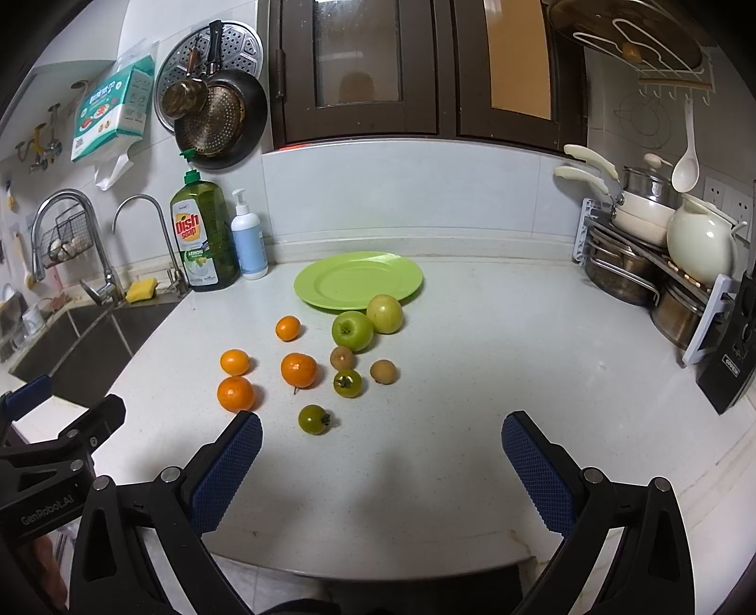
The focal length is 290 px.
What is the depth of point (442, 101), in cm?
48.6
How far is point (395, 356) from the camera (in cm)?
35.6
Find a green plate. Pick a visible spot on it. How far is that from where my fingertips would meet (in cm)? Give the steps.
Where the fingertips would meet: at (384, 405), depth ≈ 12.9 cm
Green plate: at (358, 279), depth ≈ 52.4 cm
Forward = object depth - fingertip depth = 52.4 - 12.9 = 39.5 cm
Right of the fingertips ≈ -4.3 cm
Down from the fingertips ≈ -11.9 cm
Total distance = √(forward² + right² + down²) = √(39.5² + (-4.3)² + (-11.9)²) = 41.5 cm
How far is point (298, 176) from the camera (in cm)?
52.9
